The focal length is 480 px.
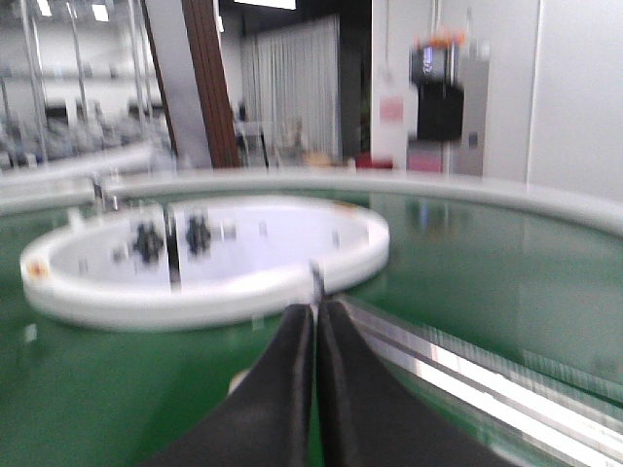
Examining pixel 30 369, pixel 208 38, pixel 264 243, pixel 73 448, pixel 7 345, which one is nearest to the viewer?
pixel 73 448

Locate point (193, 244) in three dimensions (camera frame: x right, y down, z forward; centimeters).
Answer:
(-27.2, 6.5, 111.2)

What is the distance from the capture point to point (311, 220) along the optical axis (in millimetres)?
1109

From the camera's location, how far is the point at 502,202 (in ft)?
4.294

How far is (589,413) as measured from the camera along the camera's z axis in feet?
1.423

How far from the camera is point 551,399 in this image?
1.489ft

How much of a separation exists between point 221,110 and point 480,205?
1206mm

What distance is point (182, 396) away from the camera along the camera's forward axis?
47.1 cm

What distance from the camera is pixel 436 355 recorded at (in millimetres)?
540

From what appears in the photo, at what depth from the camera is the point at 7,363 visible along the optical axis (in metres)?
0.535

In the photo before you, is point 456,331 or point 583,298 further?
point 583,298

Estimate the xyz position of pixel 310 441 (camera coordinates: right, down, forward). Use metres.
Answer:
(-0.001, 0.191, 0.410)

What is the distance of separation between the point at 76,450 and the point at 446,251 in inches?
27.02

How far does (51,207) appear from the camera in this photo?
1.357 m

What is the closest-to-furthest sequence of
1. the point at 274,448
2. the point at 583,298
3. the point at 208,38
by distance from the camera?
the point at 274,448, the point at 583,298, the point at 208,38

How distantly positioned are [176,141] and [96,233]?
4.891 ft

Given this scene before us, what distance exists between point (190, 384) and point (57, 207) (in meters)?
1.064

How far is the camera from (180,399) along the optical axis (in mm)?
466

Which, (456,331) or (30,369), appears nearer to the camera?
(30,369)

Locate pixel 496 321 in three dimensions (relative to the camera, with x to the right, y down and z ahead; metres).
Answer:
(0.238, 0.135, 0.619)

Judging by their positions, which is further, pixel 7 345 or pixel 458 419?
pixel 7 345

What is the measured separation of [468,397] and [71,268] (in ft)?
2.345

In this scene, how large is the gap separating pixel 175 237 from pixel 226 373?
636mm
